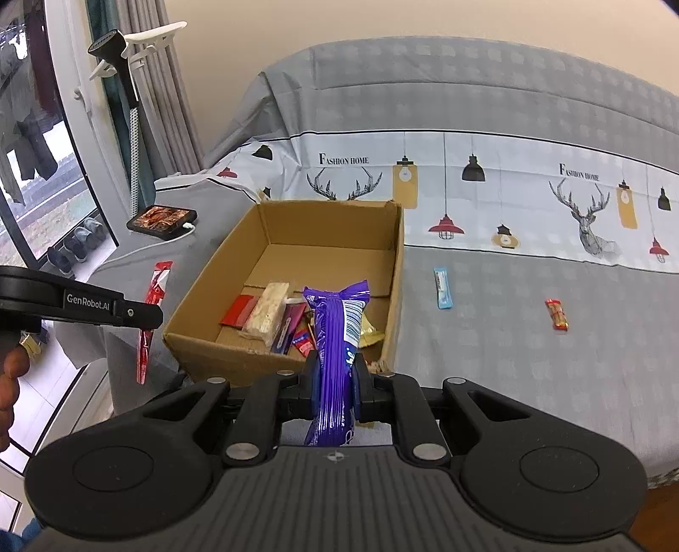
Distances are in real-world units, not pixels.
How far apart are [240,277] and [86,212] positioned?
8.491 ft

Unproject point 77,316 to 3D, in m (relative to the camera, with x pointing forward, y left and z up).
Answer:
(0.124, 0.135, -0.017)

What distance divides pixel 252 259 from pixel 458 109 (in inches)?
23.01

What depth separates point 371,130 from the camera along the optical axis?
715 mm

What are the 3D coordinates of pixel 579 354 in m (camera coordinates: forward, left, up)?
(0.389, -0.388, -0.112)

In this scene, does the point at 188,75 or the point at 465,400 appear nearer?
the point at 465,400

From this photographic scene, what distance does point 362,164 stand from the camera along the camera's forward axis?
74.6 centimetres

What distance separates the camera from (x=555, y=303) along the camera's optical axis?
0.47 meters

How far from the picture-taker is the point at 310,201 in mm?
578

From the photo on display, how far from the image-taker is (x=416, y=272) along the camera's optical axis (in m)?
0.59

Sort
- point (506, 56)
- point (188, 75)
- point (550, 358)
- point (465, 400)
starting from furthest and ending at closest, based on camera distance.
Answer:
1. point (188, 75)
2. point (506, 56)
3. point (550, 358)
4. point (465, 400)

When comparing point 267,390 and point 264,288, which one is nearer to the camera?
point 267,390

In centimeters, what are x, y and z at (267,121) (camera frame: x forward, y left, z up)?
(78.4, 19.2, 45.1)

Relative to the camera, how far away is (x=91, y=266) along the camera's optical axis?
1863 mm

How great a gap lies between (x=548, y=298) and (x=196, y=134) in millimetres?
1244

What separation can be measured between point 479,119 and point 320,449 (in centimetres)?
79.2

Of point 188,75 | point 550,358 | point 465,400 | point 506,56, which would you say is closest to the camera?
point 465,400

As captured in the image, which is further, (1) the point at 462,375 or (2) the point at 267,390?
(1) the point at 462,375

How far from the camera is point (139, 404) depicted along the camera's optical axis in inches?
15.32

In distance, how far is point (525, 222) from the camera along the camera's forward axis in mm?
632

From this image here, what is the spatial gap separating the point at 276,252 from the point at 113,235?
2.946ft

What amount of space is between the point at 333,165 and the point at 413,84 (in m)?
0.29

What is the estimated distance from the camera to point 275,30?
0.73m
